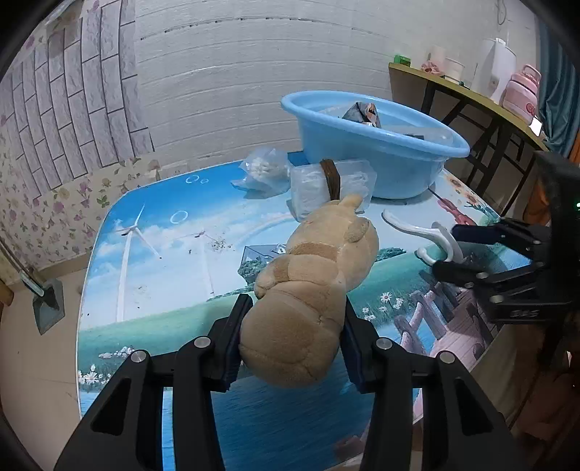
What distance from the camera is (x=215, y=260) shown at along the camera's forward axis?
186mm

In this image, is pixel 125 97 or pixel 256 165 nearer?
pixel 256 165

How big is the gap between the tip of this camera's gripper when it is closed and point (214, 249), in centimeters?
9.9

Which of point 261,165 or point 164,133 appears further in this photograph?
point 164,133

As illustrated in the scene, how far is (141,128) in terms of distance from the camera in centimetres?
52.9

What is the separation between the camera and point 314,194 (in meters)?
0.194

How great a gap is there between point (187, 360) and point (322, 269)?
0.217ft

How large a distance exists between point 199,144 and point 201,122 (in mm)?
81

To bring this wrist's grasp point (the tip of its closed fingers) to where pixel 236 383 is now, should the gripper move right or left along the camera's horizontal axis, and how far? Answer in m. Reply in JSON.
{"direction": "left", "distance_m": 0.035}

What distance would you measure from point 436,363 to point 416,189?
0.732ft

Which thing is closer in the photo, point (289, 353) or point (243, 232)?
point (289, 353)

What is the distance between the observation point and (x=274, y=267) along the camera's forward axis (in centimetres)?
10.6

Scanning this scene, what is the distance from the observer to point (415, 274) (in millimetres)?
179

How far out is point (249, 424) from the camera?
9.9cm

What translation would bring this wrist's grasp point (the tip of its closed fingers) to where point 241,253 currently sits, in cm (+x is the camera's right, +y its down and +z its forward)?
(-4.3, -2.5, 6.1)

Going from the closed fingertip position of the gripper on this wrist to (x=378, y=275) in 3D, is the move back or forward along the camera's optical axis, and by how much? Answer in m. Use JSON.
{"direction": "forward", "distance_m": 0.048}

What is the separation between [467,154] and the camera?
175 millimetres

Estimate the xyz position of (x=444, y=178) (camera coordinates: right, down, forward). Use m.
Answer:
(0.276, -0.114, 0.321)

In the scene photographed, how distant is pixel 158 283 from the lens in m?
0.166

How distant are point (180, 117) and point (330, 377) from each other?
757 mm

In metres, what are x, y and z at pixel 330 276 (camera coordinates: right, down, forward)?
(0.017, 0.015, 0.096)

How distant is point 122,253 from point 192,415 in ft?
0.703

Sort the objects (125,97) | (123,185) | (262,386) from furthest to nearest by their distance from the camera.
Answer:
1. (123,185)
2. (125,97)
3. (262,386)

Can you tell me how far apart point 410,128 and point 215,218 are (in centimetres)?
26.3

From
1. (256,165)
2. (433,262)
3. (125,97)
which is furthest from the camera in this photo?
(125,97)

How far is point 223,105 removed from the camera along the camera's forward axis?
1.935ft

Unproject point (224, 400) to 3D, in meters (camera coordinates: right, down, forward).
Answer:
(-0.041, 0.099, 0.109)
